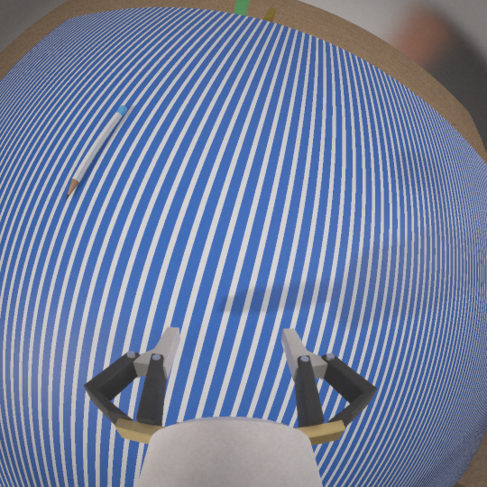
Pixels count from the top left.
### What's the spacing between the jaw tips and the pencil?
8.3 in

### What's the horizontal offset of the spot at pixel x=433, y=321 from the tool tip in this view?
Right by 10.4 in

### In gripper coordinates, how is the spot at pixel x=353, y=98 offset from the fingertips?
Right by 7.3 in / up by 9.6 in / forward by 7.1 in

### Should the hand be moved left or right to match up with the spot at pixel x=332, y=78?
Right

### What is the remaining forward travel for the fingers to reach the spot at pixel x=433, y=321?
2.0 in

